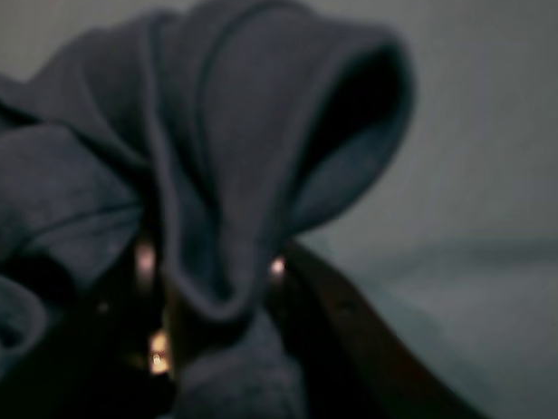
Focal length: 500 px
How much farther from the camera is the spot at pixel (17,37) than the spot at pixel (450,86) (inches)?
~3.0 inches
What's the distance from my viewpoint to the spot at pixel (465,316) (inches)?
~5.4 inches
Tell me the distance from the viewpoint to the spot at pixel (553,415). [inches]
~5.0 inches
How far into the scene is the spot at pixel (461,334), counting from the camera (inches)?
~5.4 inches
